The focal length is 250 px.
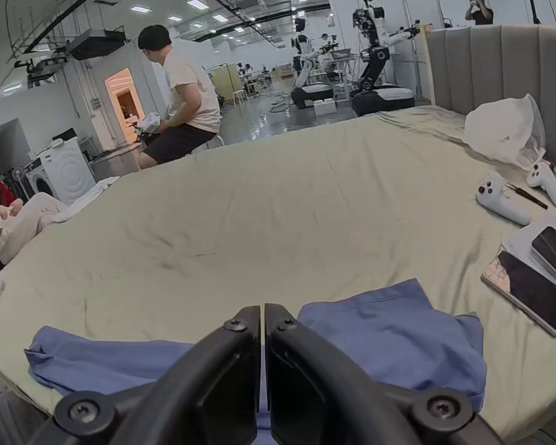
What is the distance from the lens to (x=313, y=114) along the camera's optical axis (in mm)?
3539

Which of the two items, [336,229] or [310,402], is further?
[336,229]

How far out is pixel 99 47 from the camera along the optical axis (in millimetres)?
4679

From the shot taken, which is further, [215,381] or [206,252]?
[206,252]

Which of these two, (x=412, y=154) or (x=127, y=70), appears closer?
(x=412, y=154)

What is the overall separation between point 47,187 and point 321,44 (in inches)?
185.41

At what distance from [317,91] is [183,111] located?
2.986 m

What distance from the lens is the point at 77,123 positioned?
5726 mm

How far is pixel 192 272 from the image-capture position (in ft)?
1.456

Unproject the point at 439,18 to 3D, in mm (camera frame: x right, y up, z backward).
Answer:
(1675, 1974, -1595)

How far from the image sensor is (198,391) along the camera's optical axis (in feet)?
0.186

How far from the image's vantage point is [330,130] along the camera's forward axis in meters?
0.949

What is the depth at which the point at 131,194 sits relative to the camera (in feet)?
2.990

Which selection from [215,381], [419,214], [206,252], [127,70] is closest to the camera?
[215,381]

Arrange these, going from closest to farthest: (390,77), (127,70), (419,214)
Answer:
1. (419,214)
2. (390,77)
3. (127,70)

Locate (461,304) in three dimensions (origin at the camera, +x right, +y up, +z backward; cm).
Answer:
(23.7, -11.0, -26.1)

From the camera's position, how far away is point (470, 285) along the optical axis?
10.86 inches

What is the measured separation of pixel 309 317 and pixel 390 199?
307 millimetres

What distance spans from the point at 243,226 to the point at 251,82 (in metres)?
6.667

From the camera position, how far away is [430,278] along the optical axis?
0.311 m

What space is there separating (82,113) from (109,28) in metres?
2.757

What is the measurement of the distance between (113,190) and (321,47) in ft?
12.842

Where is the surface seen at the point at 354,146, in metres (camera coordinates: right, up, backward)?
(0.248, 0.239, -0.753)
